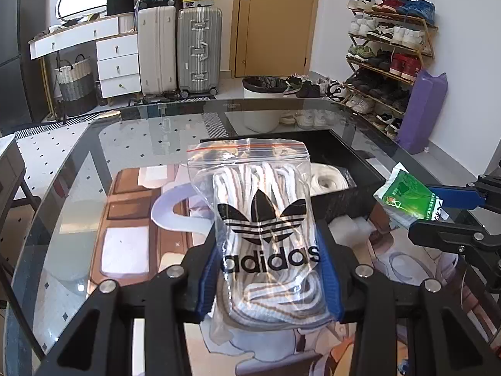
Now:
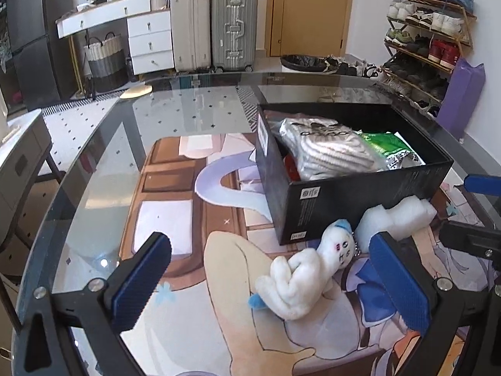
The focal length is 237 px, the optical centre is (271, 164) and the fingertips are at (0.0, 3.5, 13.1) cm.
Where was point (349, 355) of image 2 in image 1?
[286, 359]
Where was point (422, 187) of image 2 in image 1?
[354, 206]
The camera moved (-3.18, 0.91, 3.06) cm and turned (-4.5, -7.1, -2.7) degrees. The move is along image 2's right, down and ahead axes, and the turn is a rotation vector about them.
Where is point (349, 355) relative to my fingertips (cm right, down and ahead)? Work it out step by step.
Match in image 1: (286, 359)
Lens distortion: too large to triangulate
Depth by eye ≈ 11.9 cm
Right of the camera ≈ 5.5 cm
Down from the camera ≈ 13.4 cm
From the fingertips = (right, down, depth) - fingertips = (5.5, 13.4, 11.9) - (0.0, 3.5, 13.1) = (5.5, 9.9, -1.2) cm
Would the fingertips close on that exact spot? no
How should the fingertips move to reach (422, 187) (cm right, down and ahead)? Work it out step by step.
Match in image 1: (354, 206)
Lens distortion: too large to triangulate
Depth by eye ≈ 19.2 cm
Right of the camera ≈ 14.4 cm
Down from the camera ≈ 2.2 cm
From the fingertips = (right, down, depth) - fingertips = (14.4, 2.2, 19.2) - (0.0, 3.5, 13.1) = (14.4, -1.3, 6.1) cm
Would the fingertips close on that exact spot? no
